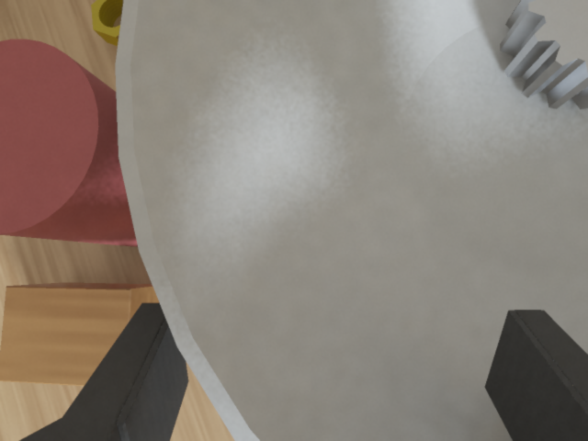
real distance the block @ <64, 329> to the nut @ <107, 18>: 11 centimetres
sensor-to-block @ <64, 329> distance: 11 centimetres
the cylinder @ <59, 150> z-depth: 8 centimetres
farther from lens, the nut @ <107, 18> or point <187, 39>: the nut @ <107, 18>
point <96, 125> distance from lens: 8 centimetres
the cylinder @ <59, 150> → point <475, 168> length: 11 centimetres
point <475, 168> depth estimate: 12 centimetres
